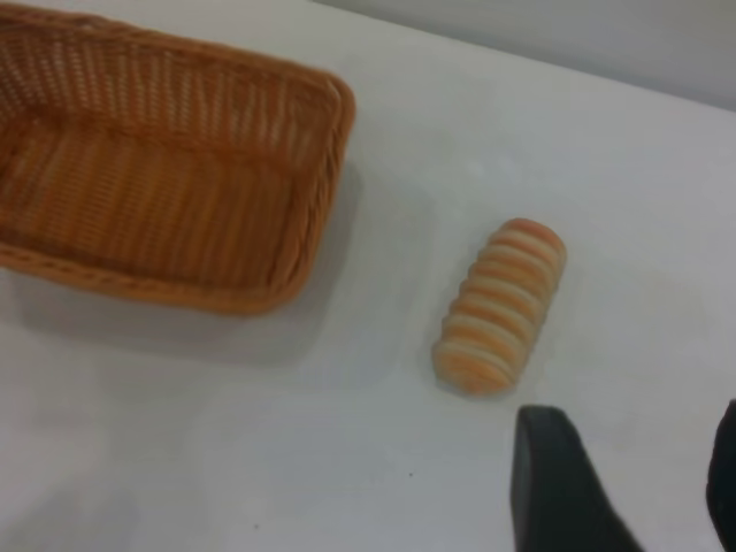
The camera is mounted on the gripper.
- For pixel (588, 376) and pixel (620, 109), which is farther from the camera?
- Pixel (620, 109).
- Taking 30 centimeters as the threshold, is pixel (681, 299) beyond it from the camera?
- Yes.
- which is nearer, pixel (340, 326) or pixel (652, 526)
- Pixel (652, 526).
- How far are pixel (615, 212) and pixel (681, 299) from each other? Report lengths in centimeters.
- 9 centimeters.
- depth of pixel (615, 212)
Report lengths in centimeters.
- 58 centimeters.
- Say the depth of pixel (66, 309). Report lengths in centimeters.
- 53 centimeters.
